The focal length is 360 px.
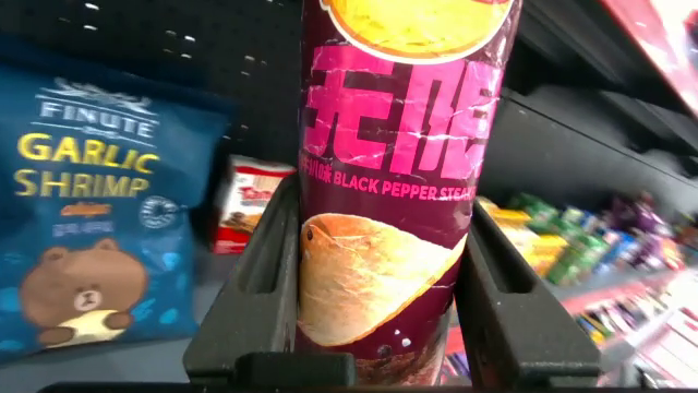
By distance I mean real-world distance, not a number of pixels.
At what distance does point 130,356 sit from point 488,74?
361mm

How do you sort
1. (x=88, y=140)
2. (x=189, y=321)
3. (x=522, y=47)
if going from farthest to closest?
(x=522, y=47)
(x=189, y=321)
(x=88, y=140)

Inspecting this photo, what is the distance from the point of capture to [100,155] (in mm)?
267

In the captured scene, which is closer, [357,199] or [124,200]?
[357,199]

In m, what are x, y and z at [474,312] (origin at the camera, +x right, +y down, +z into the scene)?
(0.034, 0.030, 0.090)

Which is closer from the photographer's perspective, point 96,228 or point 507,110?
point 96,228

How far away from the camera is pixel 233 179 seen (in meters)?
0.447

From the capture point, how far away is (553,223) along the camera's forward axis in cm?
84.8

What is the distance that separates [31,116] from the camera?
0.245m

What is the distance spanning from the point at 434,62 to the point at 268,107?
16.91 inches

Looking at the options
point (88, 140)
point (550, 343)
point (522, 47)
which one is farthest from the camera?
point (522, 47)

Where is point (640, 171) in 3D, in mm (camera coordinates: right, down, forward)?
(1010, -75, 1175)

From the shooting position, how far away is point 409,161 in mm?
80

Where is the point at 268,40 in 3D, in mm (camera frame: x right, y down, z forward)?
(-87, -186, 432)

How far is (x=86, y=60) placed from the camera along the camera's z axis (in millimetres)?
363

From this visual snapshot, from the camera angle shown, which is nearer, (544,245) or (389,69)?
(389,69)

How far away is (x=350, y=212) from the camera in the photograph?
85 millimetres

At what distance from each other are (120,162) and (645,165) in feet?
4.868

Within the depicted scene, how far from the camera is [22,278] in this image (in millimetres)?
255

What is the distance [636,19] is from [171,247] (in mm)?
426

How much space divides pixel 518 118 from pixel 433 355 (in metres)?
0.761

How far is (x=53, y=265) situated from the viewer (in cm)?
26.0

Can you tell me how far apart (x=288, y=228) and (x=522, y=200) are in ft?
2.996
